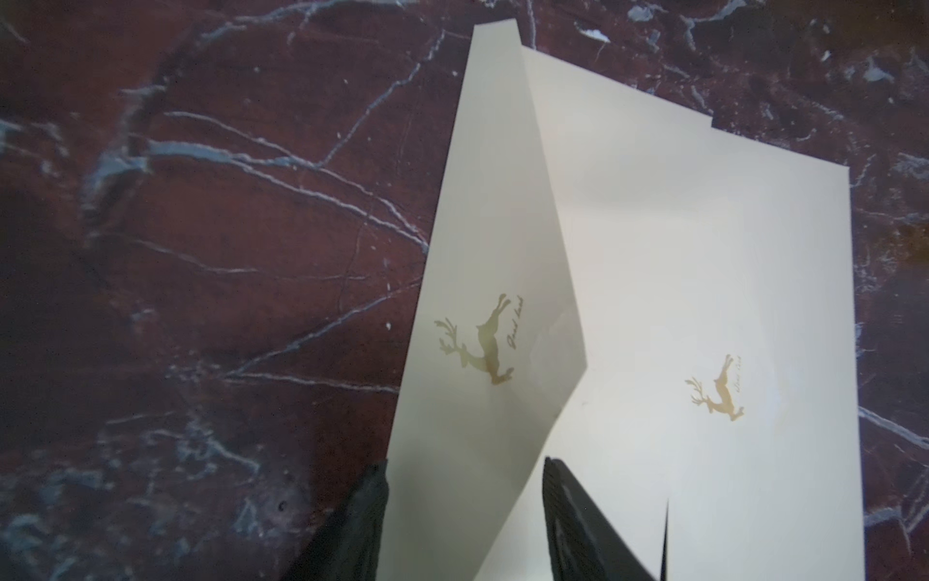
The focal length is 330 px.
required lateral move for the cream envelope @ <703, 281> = right
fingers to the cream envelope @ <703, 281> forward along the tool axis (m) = 0.07
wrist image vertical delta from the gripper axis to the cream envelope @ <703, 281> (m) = 0.03 up
